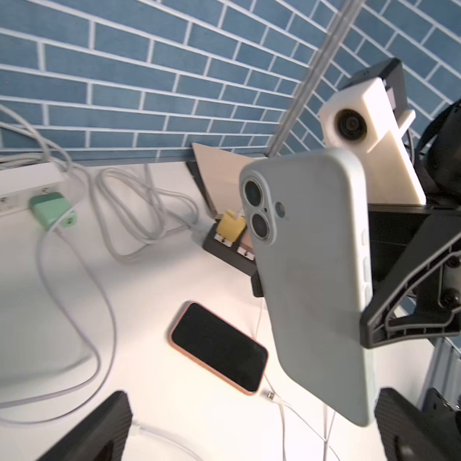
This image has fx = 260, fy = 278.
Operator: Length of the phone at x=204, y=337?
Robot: ~5.8 in
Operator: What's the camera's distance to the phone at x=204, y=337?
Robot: ~15.0 in
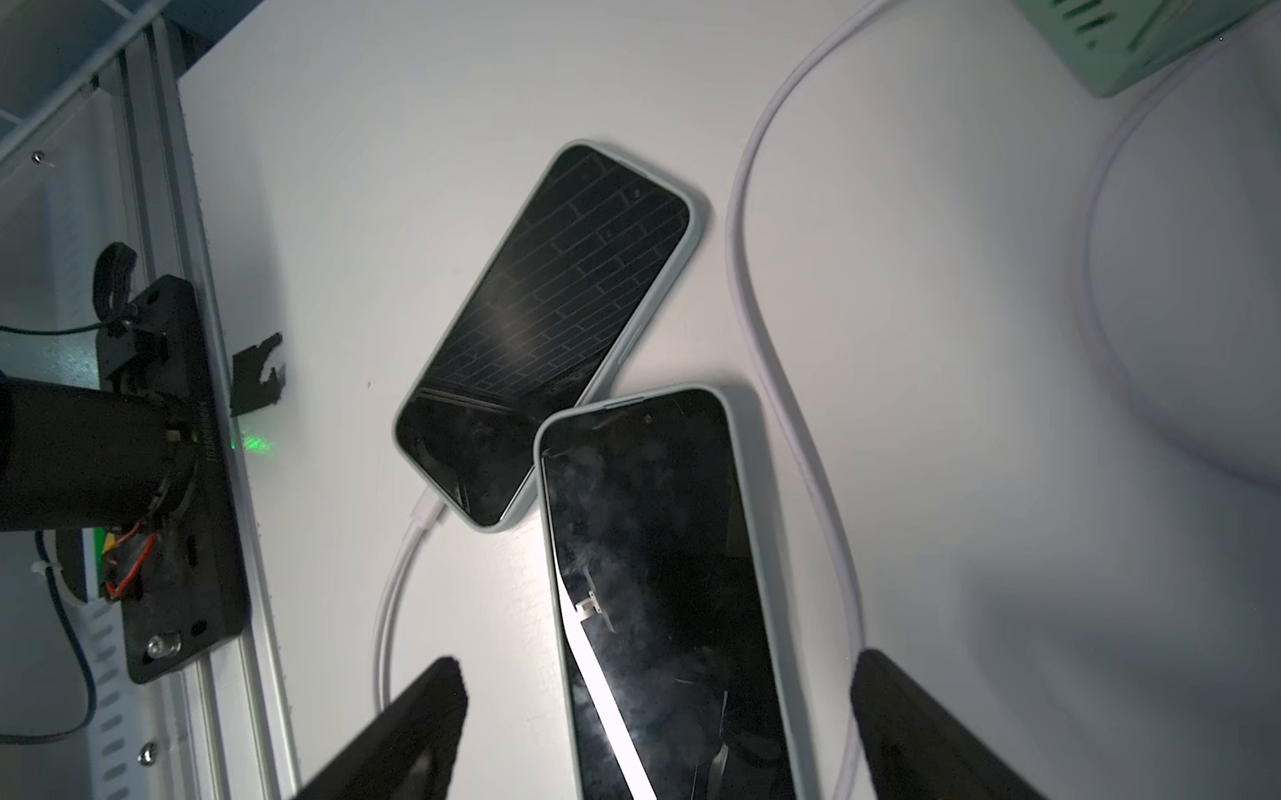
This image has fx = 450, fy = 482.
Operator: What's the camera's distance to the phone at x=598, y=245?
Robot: ~7.3 in
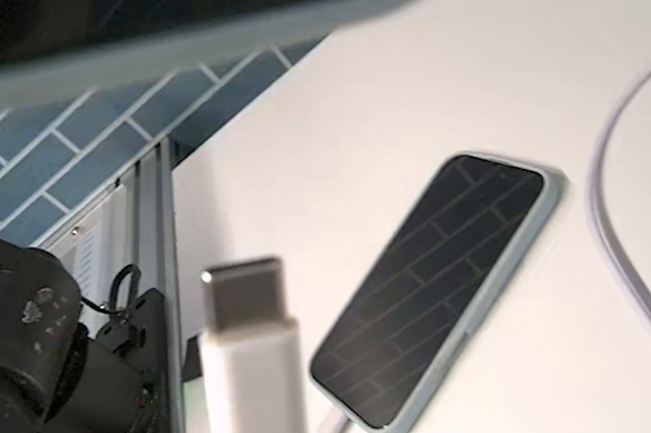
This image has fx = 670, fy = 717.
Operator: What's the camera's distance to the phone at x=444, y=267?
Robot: ~13.3 in
